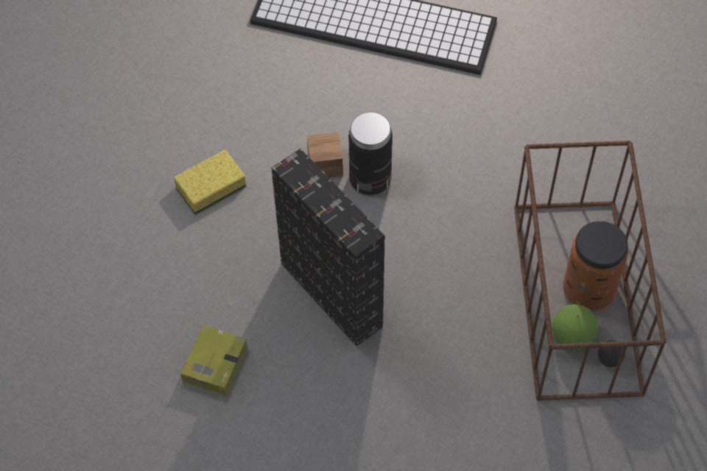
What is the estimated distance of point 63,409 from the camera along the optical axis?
2237mm

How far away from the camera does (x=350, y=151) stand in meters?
2.36

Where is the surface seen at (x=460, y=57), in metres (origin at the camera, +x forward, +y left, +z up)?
(2.564, -0.192, 0.319)

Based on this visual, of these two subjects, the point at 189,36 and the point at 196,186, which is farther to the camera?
the point at 189,36

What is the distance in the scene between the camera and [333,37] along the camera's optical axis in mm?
2594

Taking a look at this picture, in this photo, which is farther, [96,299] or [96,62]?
[96,62]

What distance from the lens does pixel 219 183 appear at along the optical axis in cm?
241.0

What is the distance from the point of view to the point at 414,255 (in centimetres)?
237.5

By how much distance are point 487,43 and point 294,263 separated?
1.936ft

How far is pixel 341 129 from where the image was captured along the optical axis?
2.51m

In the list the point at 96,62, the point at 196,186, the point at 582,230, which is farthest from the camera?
the point at 96,62

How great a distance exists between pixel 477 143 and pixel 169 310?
2.001 ft

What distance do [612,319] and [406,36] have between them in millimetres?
654

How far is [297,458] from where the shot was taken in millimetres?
2193

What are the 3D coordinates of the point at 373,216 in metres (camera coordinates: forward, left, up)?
(2.414, -0.034, 0.032)

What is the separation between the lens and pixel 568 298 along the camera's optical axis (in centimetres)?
231.8

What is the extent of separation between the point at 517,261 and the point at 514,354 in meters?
0.17
